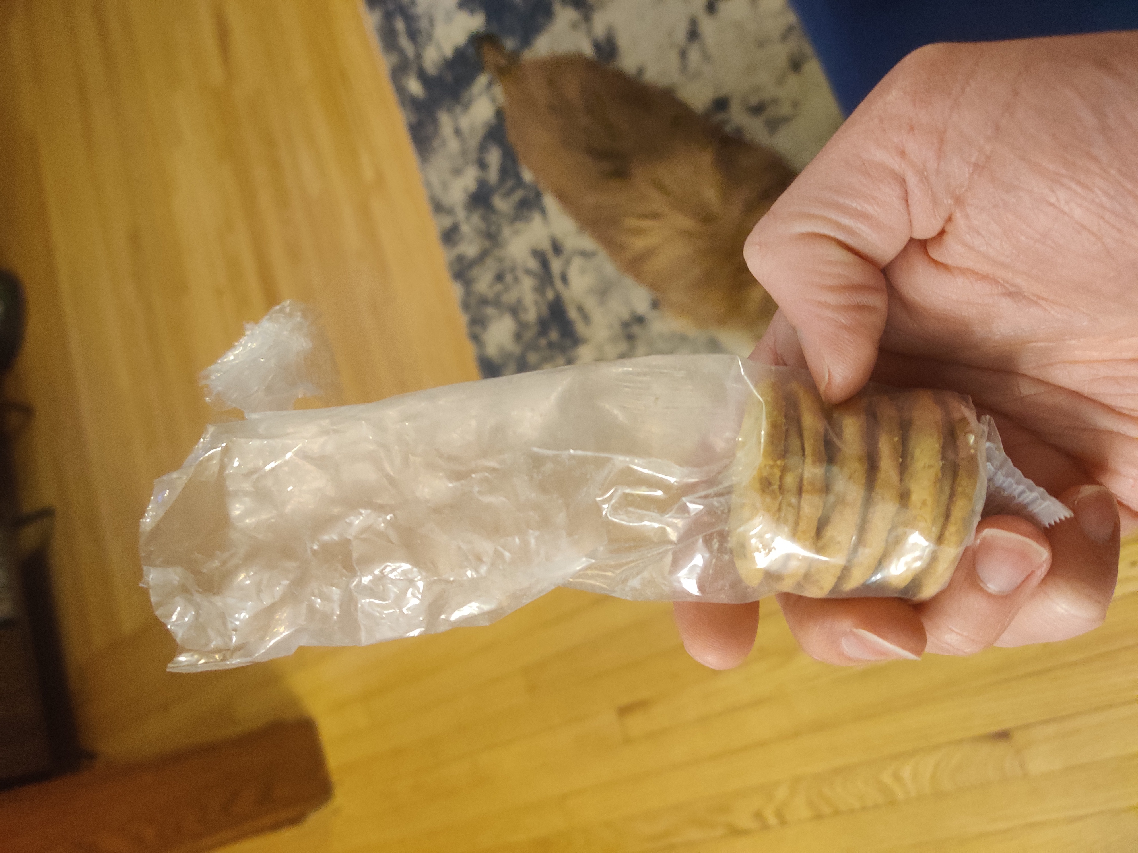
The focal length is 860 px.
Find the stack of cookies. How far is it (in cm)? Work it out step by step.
Pixel: (854, 490)
Edge pixels: (733, 502), (983, 479)
Apparent size = √((983 − 733)² + (502 − 479)²) = 251 px
Actual size ≈ 5.4 cm
Depth = focal length × actual size / apparent size = 860 × 5.4 / 251 = 18.5 cm
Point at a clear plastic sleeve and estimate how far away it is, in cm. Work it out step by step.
Pixel: (550, 500)
Edge pixels: (140, 540), (1048, 500)
Apparent size = √((1048 − 140)² + (540 − 500)²) = 909 px
Actual size ≈ 21.3 cm
Depth = focal length × actual size / apparent size = 860 × 21.3 / 909 = 20.2 cm
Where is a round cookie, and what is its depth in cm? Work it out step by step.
Pixel: (808, 482)
Edge pixels: (795, 589), (813, 387)
Apparent size = √((813 − 795)² + (589 − 387)²) = 203 px
Actual size ≈ 4.4 cm
Depth = focal length × actual size / apparent size = 860 × 4.4 / 203 = 18.6 cm
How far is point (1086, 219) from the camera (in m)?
0.19
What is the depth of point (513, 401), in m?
0.20
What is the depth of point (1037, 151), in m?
0.19
